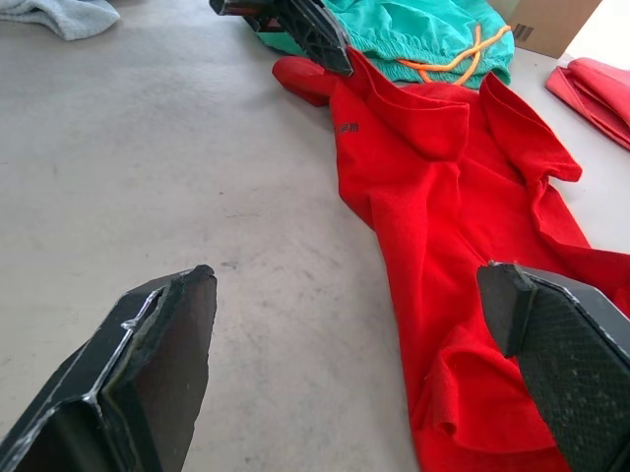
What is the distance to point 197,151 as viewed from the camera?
0.256 m

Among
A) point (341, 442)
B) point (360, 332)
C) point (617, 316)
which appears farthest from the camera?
point (360, 332)

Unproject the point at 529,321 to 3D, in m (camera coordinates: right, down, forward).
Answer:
(0.046, 0.018, 0.081)

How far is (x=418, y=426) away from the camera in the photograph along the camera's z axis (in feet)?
0.559

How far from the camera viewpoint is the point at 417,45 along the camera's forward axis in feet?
1.352

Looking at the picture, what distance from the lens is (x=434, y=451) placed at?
0.540 ft

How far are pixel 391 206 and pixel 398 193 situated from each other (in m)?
0.016

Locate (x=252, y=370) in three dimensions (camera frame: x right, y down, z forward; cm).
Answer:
(-2.8, 6.2, 17.5)

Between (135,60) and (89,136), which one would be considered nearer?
(89,136)

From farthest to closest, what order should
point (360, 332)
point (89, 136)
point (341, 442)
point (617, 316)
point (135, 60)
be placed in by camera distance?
point (135, 60)
point (89, 136)
point (360, 332)
point (341, 442)
point (617, 316)

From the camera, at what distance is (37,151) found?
0.225 meters

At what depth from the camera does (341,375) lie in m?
0.183

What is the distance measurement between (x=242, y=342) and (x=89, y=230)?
10.1 cm

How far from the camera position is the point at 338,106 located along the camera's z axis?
0.964ft

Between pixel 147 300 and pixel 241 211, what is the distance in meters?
0.162

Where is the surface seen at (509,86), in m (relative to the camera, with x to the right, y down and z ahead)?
(0.234, -0.178, 0.452)

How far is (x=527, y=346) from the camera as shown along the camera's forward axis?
83 mm

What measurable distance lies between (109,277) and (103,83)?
0.560 ft

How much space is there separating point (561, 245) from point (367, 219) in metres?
0.138

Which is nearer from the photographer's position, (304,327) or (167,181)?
(304,327)

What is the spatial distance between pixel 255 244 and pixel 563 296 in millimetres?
168

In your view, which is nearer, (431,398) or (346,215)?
(431,398)

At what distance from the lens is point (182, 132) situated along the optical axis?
0.868ft
